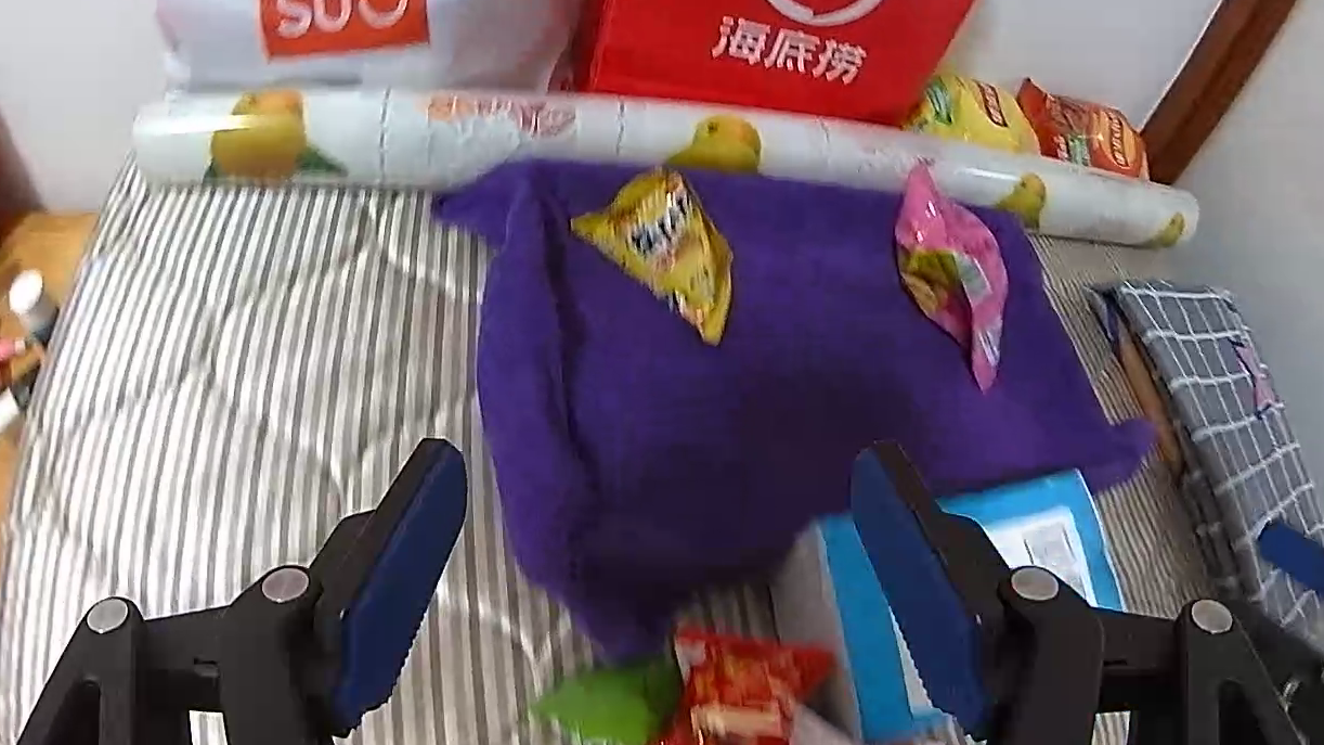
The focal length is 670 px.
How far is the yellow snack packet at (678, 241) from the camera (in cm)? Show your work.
Real size ≈ 4.8 cm
Edges: (642, 285), (704, 210)
Size in pixels = sqrt((704 - 642)^2 + (285 - 210)^2) = 97 px
Distance = focal length * real size / size in pixels = 670 * 4.8 / 97 = 33.2 cm
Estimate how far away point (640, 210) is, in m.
0.322
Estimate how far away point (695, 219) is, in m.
0.323
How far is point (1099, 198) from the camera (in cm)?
46.8
